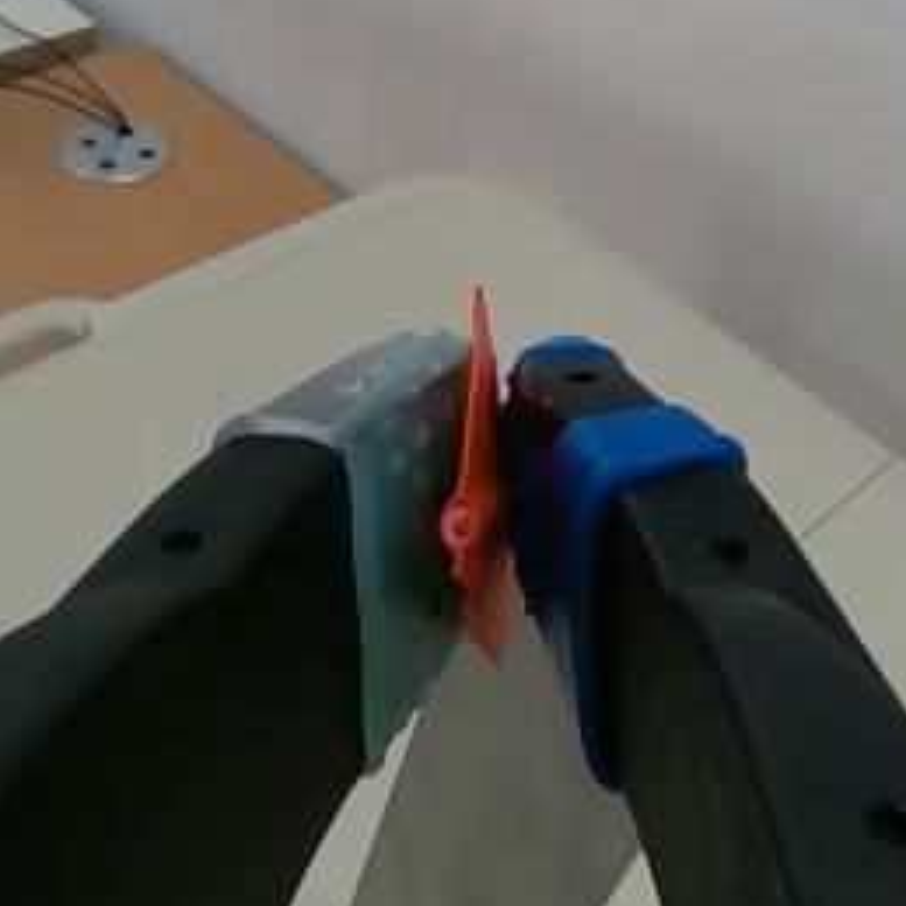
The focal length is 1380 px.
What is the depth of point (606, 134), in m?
0.818
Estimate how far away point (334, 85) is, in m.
0.964
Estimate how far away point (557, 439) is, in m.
0.108
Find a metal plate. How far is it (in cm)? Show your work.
Position in the image: (99, 155)
Edge pixels: (64, 153), (169, 153)
Size in the image = 169 - 64 = 105 px
True size: about 7.3 cm
Depth = focal length * true size / size in the image = 1380 * 7.3 / 105 = 95.9 cm
